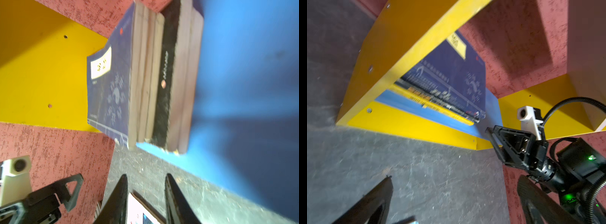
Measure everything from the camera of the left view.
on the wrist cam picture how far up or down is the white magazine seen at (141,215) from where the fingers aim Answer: 321 mm down.
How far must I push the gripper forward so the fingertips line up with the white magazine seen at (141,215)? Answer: 132 mm.
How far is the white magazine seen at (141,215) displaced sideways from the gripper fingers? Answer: 4 mm left.
